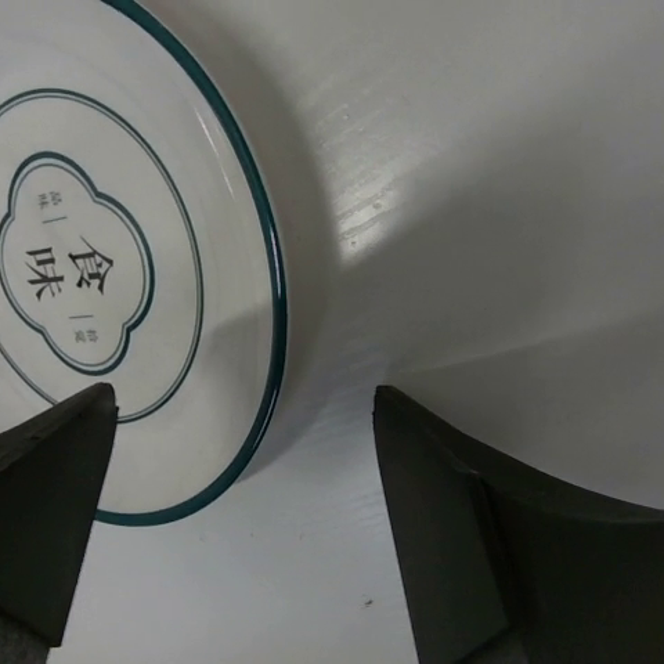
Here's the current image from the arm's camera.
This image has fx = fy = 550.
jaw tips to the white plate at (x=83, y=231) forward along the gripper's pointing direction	5.9 cm
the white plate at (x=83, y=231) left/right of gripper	left
